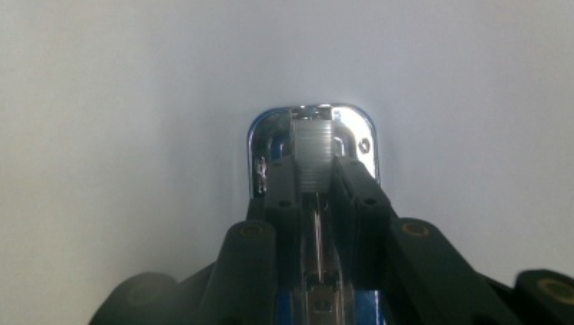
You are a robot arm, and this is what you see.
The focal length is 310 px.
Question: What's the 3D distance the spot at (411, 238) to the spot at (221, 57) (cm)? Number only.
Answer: 12.3

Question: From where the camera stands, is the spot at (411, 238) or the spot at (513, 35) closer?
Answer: spot at (411, 238)

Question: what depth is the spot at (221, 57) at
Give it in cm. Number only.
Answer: 15.1

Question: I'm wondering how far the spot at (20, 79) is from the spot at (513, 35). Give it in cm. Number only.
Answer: 24.1

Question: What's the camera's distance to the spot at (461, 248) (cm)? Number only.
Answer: 14.1

